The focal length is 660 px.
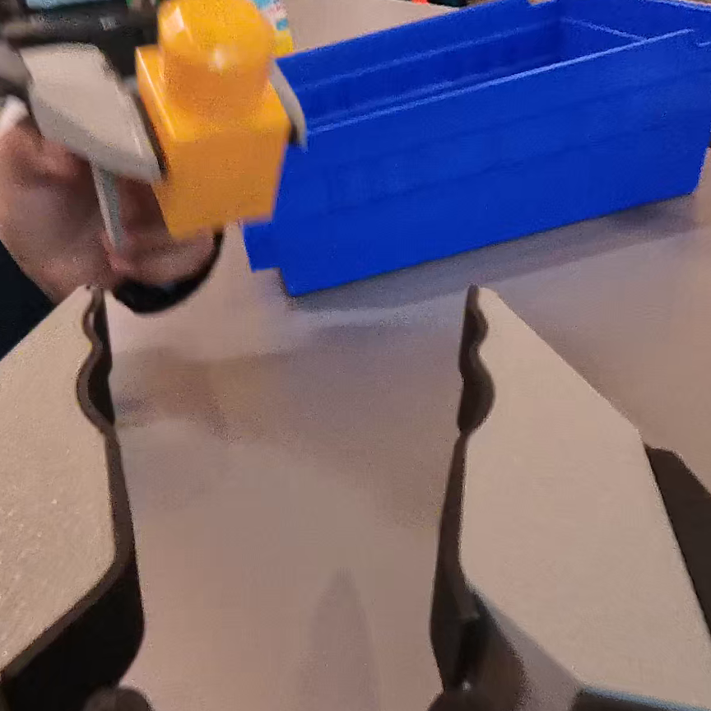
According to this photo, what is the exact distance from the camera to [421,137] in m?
0.371

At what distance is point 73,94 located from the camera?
180 millimetres

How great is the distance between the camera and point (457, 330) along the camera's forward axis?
0.361 metres

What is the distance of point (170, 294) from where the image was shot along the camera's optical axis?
29.2 centimetres

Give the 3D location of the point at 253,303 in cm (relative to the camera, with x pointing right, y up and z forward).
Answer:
(-6.9, 3.4, 42.2)

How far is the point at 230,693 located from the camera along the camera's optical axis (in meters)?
0.216

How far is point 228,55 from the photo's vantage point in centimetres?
14.7

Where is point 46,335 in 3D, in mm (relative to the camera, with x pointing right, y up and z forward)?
(-53, 3, 108)

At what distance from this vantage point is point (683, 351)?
320mm

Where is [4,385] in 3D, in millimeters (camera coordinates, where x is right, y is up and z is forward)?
(-54, -5, 95)

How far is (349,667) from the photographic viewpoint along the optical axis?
21.8cm

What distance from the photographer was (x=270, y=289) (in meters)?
0.434
